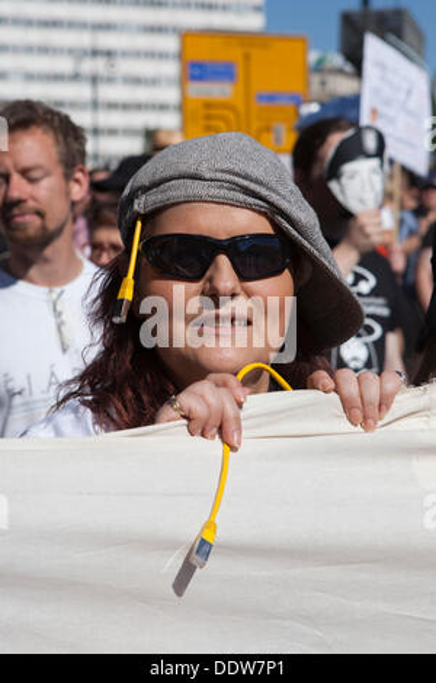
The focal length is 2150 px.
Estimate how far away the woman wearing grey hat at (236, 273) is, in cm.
192.0
